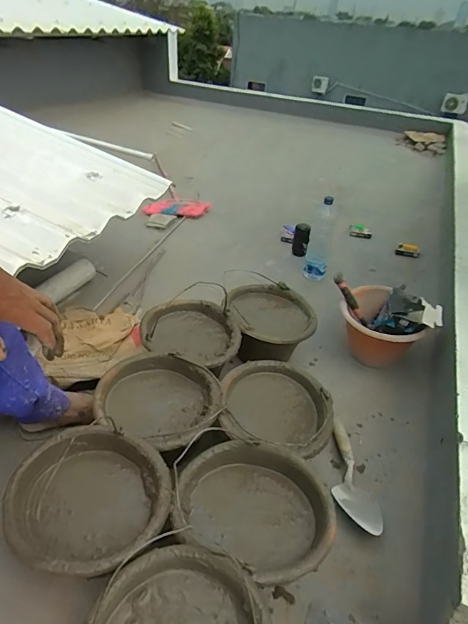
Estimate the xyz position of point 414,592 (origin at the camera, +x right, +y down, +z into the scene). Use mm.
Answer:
(307, 475, 690)

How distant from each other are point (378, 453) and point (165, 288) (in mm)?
839

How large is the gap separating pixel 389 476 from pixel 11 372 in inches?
31.43

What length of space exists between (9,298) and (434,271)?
1550 millimetres

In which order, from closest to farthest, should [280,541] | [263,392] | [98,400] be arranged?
[280,541], [98,400], [263,392]

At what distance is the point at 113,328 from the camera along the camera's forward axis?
114.5 centimetres

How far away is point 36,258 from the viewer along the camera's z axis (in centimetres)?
93.5

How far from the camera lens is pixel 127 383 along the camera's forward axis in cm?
90.4

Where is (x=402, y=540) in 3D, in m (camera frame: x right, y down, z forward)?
(0.311, 0.424, 0.754)

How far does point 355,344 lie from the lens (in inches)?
49.05

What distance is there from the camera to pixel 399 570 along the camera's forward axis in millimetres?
720

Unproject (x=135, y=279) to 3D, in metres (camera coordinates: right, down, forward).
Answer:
(-0.345, -0.114, 1.430)

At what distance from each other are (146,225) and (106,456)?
1189 mm

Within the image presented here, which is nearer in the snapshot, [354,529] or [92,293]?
[354,529]

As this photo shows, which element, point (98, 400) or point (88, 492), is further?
point (98, 400)

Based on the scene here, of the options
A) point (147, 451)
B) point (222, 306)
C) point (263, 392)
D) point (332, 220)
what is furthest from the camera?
point (332, 220)

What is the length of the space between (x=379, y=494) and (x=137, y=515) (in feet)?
1.634

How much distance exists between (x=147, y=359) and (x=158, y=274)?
1.967 ft

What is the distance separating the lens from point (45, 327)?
50.1 centimetres

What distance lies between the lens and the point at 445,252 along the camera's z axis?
164.3cm

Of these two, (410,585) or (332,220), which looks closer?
(410,585)

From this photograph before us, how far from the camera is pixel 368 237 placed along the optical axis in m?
1.848

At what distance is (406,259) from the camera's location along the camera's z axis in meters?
1.715
